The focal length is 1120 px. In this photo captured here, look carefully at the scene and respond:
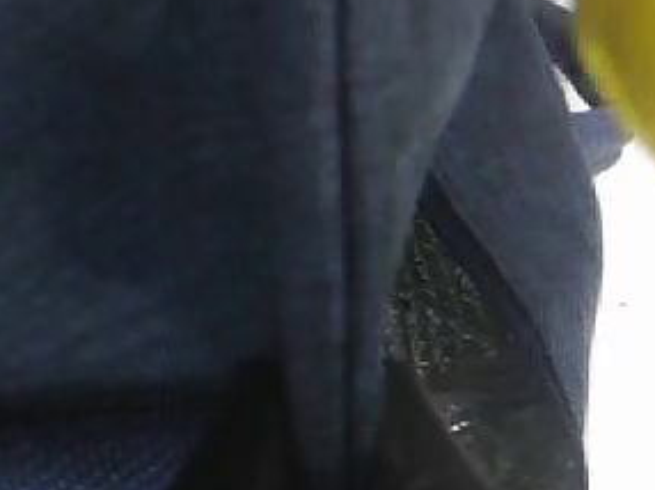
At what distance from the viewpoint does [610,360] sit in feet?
1.140

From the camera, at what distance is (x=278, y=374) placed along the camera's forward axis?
113mm

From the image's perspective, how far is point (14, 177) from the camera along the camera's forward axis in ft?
0.375

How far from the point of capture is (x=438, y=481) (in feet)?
0.306

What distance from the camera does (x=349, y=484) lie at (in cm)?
10.2

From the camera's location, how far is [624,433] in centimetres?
35.2

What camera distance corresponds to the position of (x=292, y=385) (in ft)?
0.340

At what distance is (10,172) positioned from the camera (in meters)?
0.114
